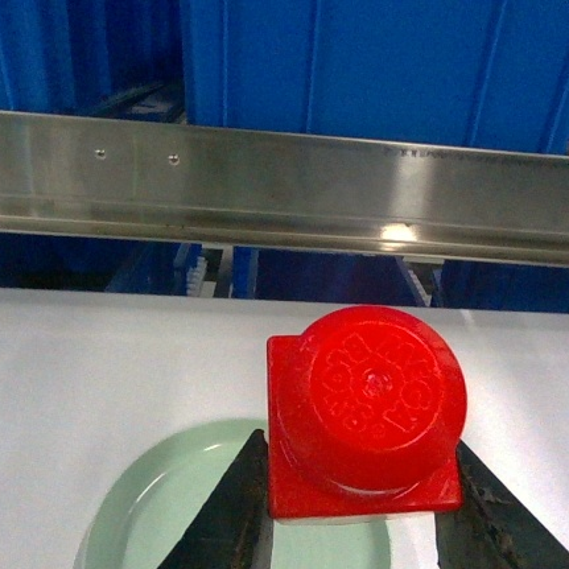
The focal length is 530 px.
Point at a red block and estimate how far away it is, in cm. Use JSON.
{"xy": [363, 412], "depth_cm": 7.4}
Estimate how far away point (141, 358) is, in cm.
45.2
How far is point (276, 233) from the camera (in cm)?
44.9
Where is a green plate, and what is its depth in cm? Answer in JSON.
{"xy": [156, 527], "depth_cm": 32.9}
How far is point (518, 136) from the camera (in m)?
0.42
